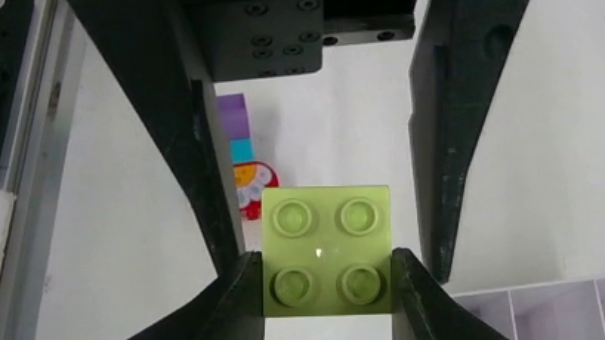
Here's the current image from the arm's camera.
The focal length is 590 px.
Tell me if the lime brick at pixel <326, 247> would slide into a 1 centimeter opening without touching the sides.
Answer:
no
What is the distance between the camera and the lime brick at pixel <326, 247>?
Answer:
14 centimeters
